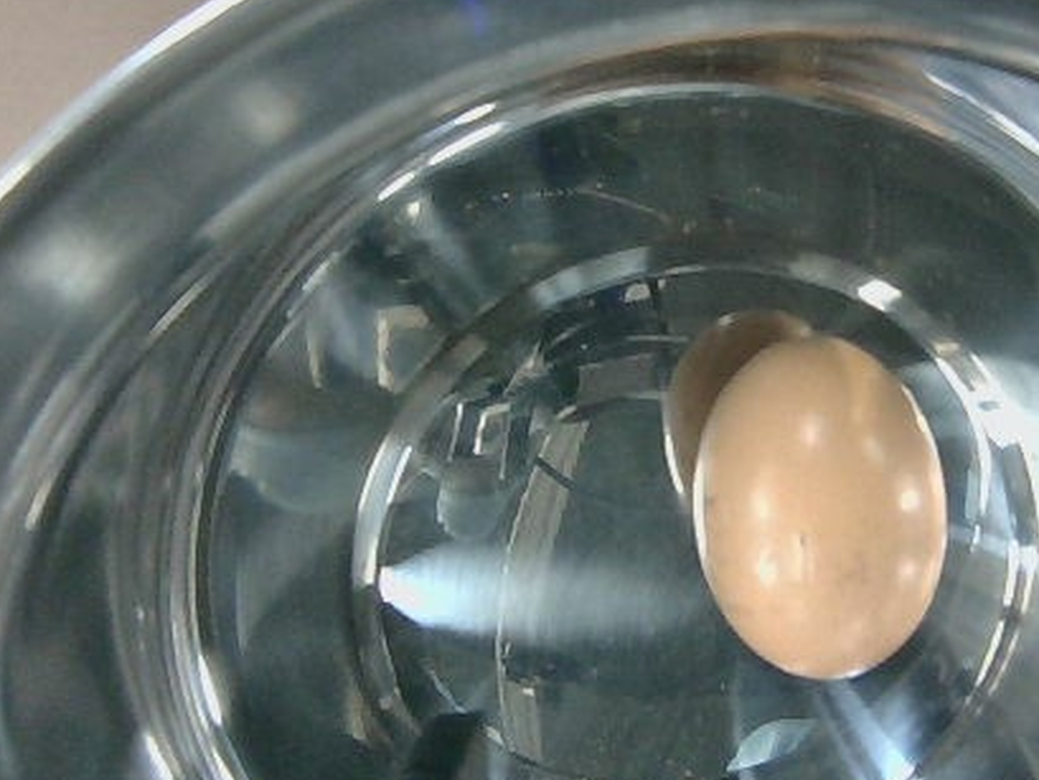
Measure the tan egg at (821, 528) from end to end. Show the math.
Physical size ≈ 5.8 cm
Edge pixels: (821, 339), (821, 677)
Apparent size = 677 - 339 = 338 px
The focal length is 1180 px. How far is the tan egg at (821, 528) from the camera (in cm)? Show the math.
Depth = focal length * physical size / apparent size = 1180 * 5.8 / 338 = 20.2 cm
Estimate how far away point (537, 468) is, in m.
0.232
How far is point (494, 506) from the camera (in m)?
0.231
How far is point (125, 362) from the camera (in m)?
0.133
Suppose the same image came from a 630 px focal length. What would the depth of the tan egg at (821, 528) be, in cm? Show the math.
Depth = focal length * physical size / apparent size = 630 * 5.8 / 338 = 10.8 cm
